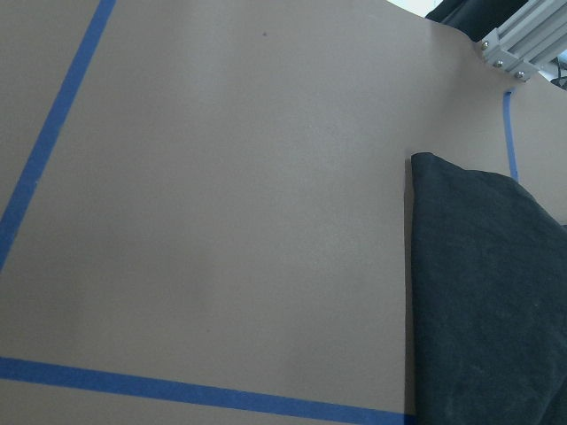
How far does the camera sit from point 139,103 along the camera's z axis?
28.5cm

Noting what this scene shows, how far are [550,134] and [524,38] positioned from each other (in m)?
0.112

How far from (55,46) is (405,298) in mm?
304

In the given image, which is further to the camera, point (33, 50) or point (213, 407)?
point (33, 50)

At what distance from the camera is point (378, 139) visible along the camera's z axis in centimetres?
36.0

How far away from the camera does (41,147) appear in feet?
0.818

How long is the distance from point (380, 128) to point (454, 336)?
7.17 inches

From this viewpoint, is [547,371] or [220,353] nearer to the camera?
[220,353]

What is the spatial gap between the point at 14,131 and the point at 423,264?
29.6 centimetres

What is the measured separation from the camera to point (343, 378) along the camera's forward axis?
0.885 feet

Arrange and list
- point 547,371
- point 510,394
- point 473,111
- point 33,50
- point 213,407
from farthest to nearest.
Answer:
point 473,111, point 547,371, point 510,394, point 33,50, point 213,407

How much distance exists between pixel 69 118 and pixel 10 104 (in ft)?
0.110

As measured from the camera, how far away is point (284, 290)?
276 mm

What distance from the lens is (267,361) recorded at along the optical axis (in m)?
0.255

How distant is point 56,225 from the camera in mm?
237

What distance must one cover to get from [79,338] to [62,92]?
6.16 inches

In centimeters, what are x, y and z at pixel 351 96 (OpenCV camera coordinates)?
(6.0, -10.5, 36.7)

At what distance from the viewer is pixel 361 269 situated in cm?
30.5

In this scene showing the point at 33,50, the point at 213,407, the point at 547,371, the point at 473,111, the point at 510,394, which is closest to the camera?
the point at 213,407

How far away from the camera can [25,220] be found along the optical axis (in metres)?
0.232

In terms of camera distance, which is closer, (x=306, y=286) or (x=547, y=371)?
(x=306, y=286)

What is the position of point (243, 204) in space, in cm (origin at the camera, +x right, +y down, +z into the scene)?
(-2.8, -0.7, 28.7)

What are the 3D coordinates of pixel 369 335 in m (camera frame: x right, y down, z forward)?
(0.060, 0.084, 0.288)
